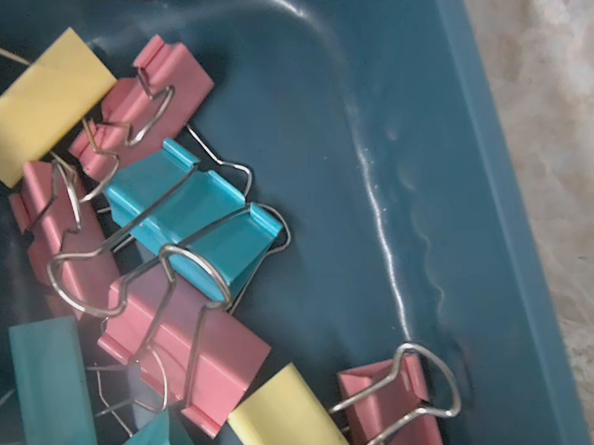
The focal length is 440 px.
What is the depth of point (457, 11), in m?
0.09
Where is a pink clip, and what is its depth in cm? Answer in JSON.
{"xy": [165, 65], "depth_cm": 15.0}
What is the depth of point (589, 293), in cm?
15.1
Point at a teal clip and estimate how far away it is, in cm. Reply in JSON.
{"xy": [201, 217], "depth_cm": 14.6}
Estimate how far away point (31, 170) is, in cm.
15.3
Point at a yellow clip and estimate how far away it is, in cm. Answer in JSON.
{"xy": [292, 432], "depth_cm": 11.5}
